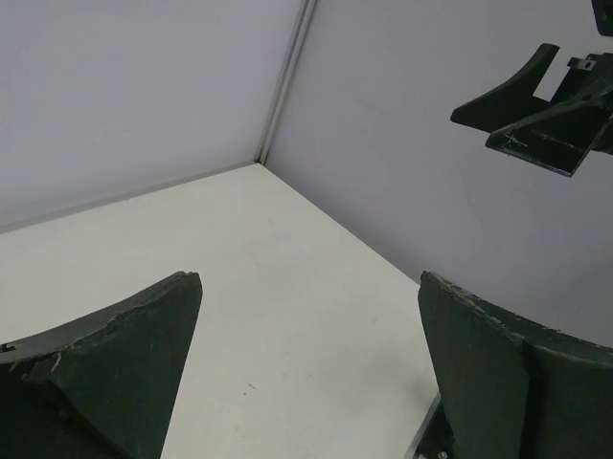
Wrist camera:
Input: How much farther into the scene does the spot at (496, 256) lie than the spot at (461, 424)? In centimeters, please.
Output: 71.2 centimeters.
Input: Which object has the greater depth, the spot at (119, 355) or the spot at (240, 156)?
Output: The spot at (240, 156).
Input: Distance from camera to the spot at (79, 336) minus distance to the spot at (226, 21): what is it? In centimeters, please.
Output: -64.9 centimeters.
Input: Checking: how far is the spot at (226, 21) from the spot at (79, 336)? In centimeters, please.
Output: 79.0 centimeters.
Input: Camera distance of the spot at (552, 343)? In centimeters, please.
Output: 7.6 centimeters.
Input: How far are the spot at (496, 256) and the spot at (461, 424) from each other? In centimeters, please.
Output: 80.3 centimeters.
